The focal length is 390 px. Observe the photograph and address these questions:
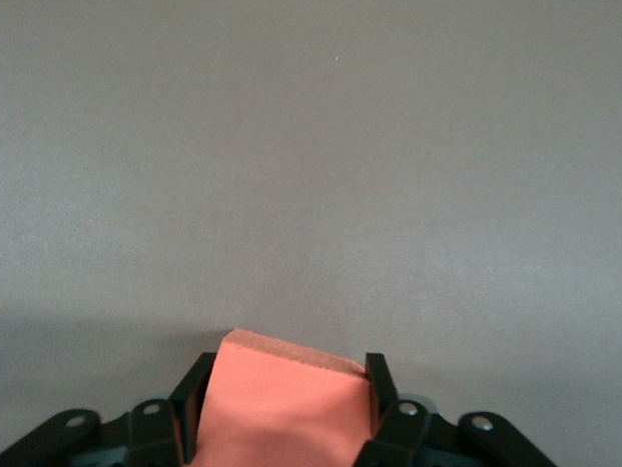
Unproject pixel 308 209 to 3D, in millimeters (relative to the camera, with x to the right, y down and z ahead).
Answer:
(-1, -12, 197)

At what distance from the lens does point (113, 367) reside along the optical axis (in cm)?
17.5

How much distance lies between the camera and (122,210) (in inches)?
7.41

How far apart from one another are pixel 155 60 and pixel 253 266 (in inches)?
4.74

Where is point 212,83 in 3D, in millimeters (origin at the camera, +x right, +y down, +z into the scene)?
(-52, -79, 205)

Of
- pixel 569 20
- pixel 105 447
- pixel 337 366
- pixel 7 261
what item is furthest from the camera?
pixel 569 20

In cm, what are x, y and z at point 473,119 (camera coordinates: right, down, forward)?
(9.1, -6.4, 21.6)

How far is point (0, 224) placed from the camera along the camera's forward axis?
181 millimetres

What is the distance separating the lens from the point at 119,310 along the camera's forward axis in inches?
7.07

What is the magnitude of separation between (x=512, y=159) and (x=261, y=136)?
0.138 meters

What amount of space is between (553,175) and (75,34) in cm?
26.8

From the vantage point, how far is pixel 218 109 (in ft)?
0.666

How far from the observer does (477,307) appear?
19.6cm

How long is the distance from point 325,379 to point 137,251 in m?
0.109

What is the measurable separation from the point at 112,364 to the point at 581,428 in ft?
0.751

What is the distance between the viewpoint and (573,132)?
0.724 ft

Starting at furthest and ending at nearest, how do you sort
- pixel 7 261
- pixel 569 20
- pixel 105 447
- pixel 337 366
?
pixel 569 20 → pixel 7 261 → pixel 337 366 → pixel 105 447

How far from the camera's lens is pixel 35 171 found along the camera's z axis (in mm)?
188

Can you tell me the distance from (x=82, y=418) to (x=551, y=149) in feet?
0.816

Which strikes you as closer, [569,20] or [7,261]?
[7,261]

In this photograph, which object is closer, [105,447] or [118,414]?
[105,447]

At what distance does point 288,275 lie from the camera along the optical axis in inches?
7.49

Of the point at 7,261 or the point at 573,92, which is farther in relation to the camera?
the point at 573,92
